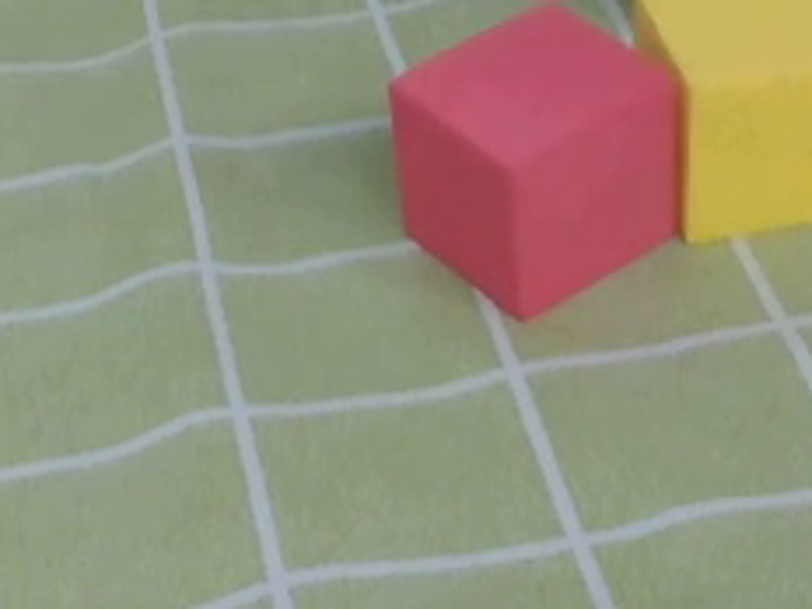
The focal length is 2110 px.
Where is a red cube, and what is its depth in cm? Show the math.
Position in the image: (537, 134)
Endpoints: (407, 228), (677, 81)
Apparent size = sqrt((677 - 407)^2 + (228 - 81)^2) = 307 px
Actual size: about 5.8 cm
Depth = focal length * actual size / apparent size = 2110 * 5.8 / 307 = 39.9 cm
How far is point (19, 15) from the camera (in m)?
0.477
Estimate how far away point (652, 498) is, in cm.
34.5
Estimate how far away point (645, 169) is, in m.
0.378
